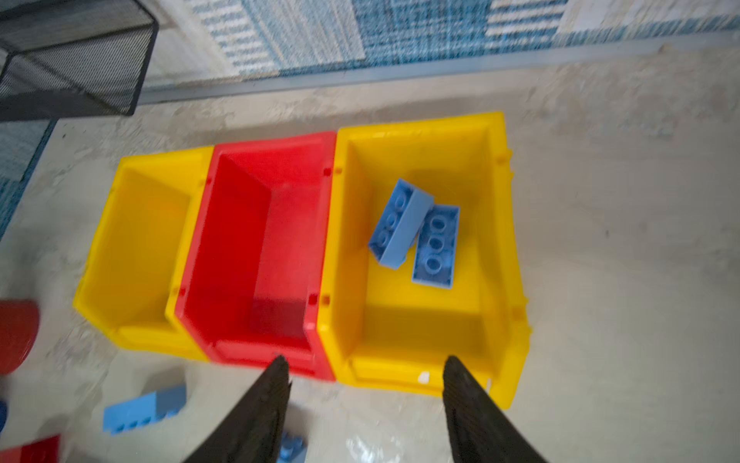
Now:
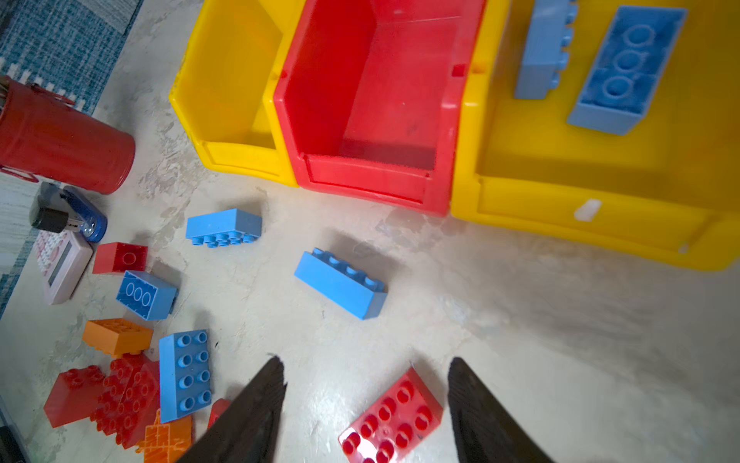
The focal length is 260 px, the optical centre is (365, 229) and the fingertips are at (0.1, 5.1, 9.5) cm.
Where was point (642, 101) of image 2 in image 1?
[449, 274]
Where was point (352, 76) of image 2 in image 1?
[253, 246]
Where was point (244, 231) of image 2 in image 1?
[166, 409]
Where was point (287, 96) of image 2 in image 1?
[187, 309]
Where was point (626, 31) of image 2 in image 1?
[431, 221]
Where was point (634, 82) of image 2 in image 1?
[442, 259]
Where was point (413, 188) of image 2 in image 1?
[306, 364]
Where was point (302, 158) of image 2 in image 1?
[212, 346]
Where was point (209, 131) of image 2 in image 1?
[121, 316]
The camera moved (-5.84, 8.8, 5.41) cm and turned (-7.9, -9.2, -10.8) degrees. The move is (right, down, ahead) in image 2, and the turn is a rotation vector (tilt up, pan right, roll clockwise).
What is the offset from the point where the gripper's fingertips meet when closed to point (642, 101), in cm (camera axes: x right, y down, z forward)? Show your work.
Same point in image 1: (449, 274)
Lens distortion: small, but non-square pixels can throw off triangulation
Depth by eye ≈ 14.1 cm
Right of the camera ≈ 15.1 cm
Down from the camera ≈ -6.5 cm
Offset = (right, down, depth) - fingertips = (15.1, -6.5, 14.1) - (0.1, 5.1, 9.5) = (15.0, -11.6, 4.6) cm
Is that point where the fingertips would close? no
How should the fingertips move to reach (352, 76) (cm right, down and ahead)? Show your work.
Same point in image 1: (253, 246)
Lens distortion: small, but non-square pixels can throw off triangulation
Depth by eye ≈ 23.2 cm
Right of the camera ≈ -1.2 cm
Down from the camera ≈ -12.7 cm
Offset = (right, down, depth) - fingertips = (-1.2, -12.7, 23.2) - (0.1, 5.1, 9.5) = (-1.3, -17.8, 13.7) cm
Is that point where the fingertips would close? no
